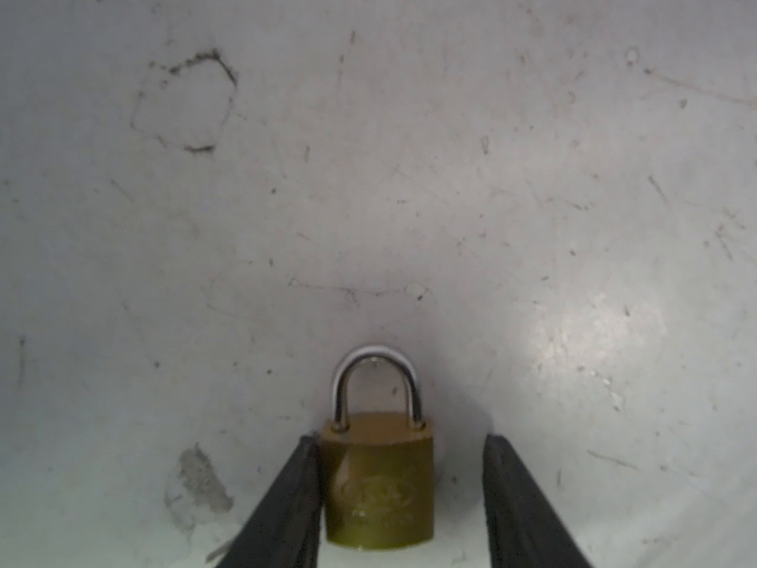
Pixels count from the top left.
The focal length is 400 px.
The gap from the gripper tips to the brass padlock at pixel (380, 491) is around 0.4 inches.
